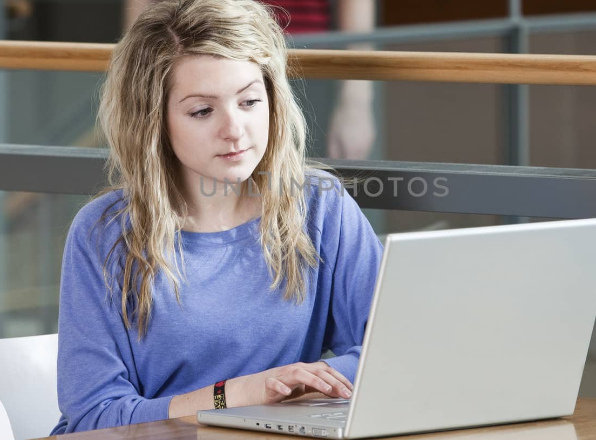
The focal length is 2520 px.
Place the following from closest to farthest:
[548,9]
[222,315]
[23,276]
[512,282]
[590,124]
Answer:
[512,282] < [222,315] < [23,276] < [590,124] < [548,9]

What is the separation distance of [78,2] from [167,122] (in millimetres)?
10923

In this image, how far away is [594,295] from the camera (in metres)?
3.04

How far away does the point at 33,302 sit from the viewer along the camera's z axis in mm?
5845

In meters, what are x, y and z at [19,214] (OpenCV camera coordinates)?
(-0.61, -0.01, 5.53)

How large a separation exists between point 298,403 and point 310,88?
305cm

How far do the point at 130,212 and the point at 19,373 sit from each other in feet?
1.32

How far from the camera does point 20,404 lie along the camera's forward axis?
13.1 ft

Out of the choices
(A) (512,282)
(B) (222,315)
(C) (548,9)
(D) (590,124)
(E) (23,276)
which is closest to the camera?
(A) (512,282)

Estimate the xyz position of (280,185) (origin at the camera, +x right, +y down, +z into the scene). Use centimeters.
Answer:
(-3, -5, 384)

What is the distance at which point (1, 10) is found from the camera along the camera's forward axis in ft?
32.4

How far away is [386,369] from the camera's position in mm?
2881

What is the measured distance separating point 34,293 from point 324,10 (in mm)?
2062

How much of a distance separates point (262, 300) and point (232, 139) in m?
0.26

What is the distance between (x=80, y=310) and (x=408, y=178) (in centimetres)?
76

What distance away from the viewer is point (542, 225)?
9.46 ft

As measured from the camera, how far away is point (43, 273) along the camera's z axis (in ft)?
18.9

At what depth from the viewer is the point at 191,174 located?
152 inches

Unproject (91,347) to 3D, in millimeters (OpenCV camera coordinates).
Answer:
(-295, 182, 3596)

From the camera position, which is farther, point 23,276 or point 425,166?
point 23,276

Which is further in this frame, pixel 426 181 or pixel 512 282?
pixel 426 181

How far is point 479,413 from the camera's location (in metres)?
3.03

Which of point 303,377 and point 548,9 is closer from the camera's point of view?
point 303,377
